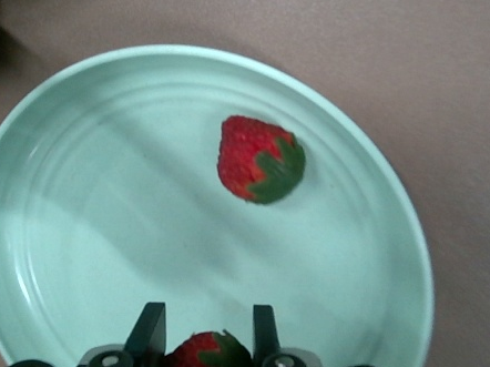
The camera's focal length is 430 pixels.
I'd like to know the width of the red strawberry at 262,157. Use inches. roughly 1.2 inches
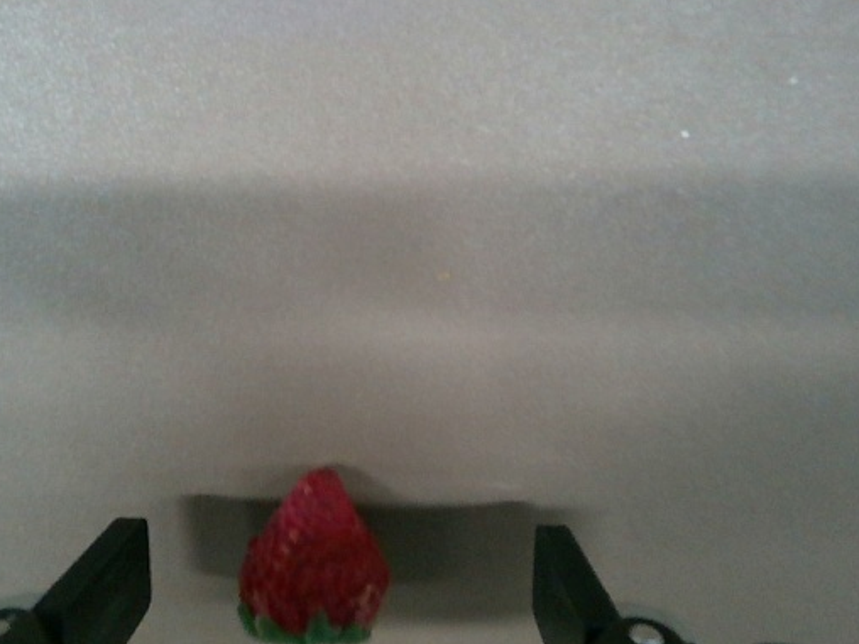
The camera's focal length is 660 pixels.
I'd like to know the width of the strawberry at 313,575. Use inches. roughly 1.2 inches
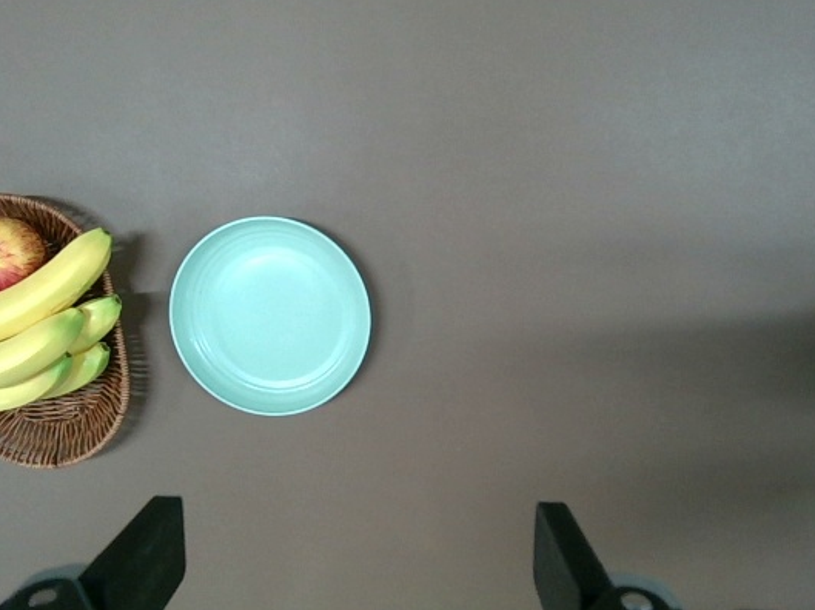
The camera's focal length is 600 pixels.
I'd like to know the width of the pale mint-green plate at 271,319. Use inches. roughly 7.8 inches
